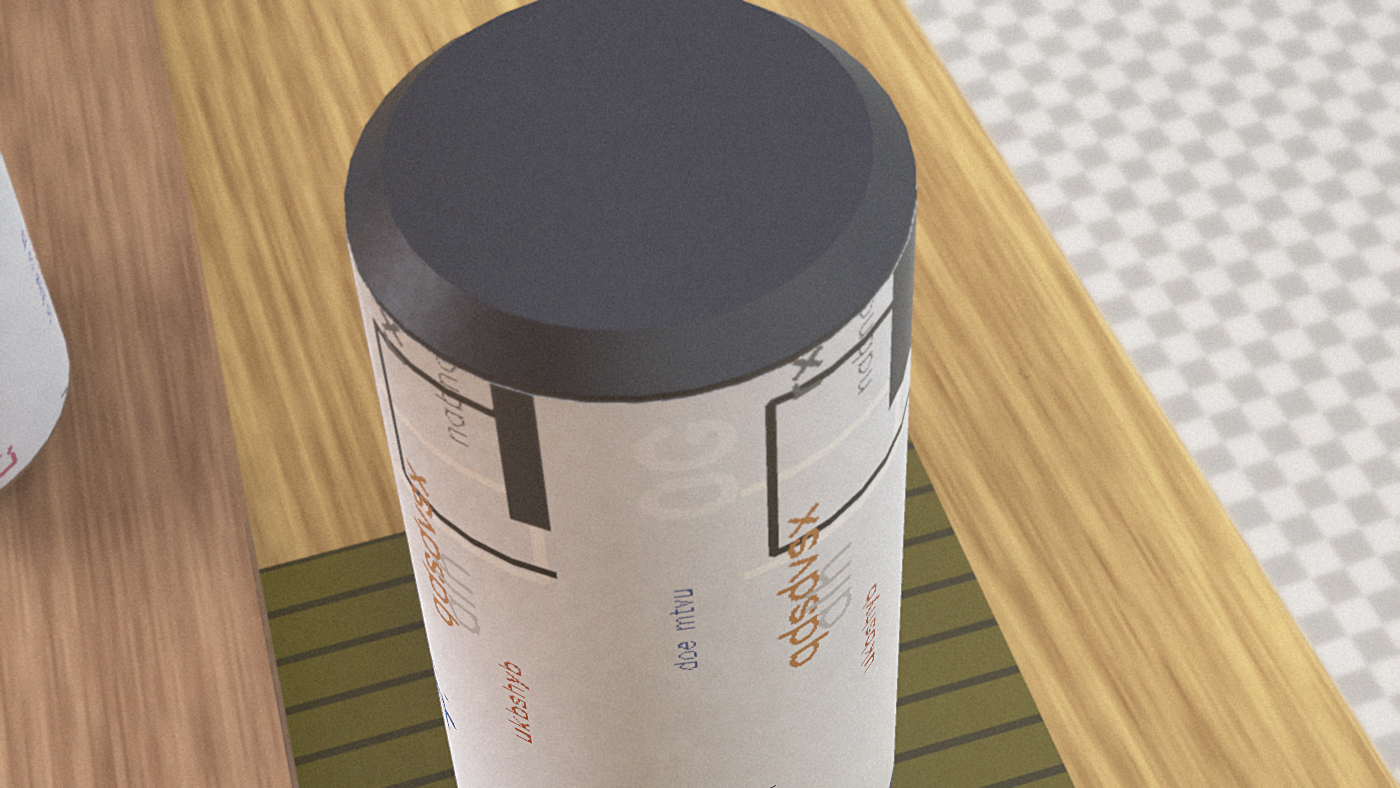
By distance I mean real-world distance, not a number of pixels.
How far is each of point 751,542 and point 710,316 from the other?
0.03 m

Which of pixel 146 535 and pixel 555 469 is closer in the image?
pixel 555 469

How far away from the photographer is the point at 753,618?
24.8cm

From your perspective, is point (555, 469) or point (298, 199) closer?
point (555, 469)

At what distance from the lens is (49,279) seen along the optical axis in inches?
15.27

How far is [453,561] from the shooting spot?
25.0 cm

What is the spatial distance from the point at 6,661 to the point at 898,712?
12.1 cm

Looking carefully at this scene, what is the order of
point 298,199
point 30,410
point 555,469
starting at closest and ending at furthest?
1. point 555,469
2. point 30,410
3. point 298,199

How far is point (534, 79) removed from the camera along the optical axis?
23.9 centimetres

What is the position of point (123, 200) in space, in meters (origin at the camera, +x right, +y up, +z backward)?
(-0.090, 0.030, -0.398)

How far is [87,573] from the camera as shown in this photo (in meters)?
0.35

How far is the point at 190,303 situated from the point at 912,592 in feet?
0.38

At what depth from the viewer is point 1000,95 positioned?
1485 millimetres

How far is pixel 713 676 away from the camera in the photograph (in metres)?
0.25

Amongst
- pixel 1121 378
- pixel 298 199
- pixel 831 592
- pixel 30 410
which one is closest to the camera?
pixel 831 592

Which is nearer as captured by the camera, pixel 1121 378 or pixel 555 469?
pixel 555 469

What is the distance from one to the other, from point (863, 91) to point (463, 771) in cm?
9.9

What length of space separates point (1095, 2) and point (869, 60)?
113.1 centimetres

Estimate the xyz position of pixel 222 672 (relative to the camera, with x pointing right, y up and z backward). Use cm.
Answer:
(-6.4, -3.7, -34.0)

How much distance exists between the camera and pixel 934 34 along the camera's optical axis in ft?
4.99

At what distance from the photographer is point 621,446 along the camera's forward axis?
0.22m

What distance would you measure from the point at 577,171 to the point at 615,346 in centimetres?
2.1

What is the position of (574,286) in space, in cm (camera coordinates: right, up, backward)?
(-1.1, 0.9, -22.2)
